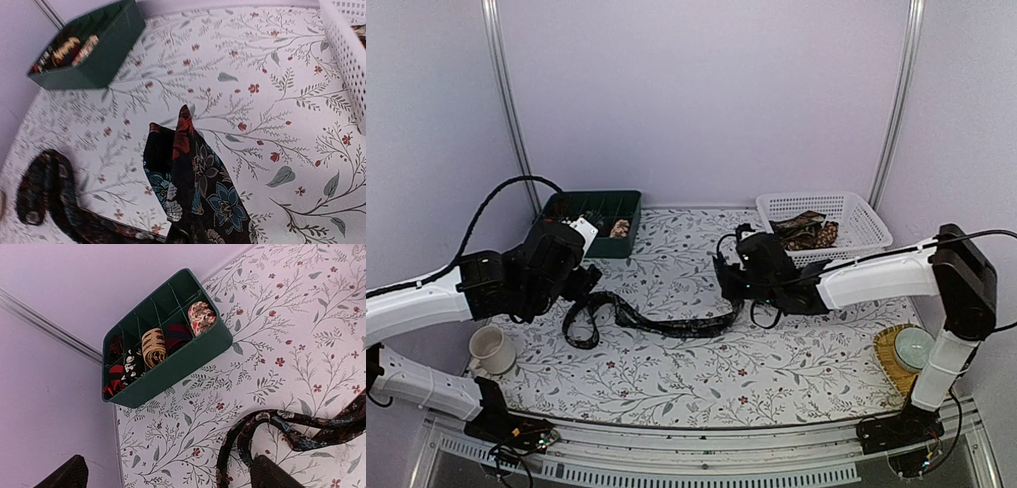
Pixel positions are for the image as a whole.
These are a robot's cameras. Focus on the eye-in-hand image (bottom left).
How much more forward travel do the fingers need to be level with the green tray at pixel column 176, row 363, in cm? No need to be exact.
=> The green tray at pixel column 176, row 363 lies ahead of the gripper tips, along the gripper axis, by 28 centimeters.
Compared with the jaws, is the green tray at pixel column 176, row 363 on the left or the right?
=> Measured against the claw, the green tray at pixel column 176, row 363 lies right.
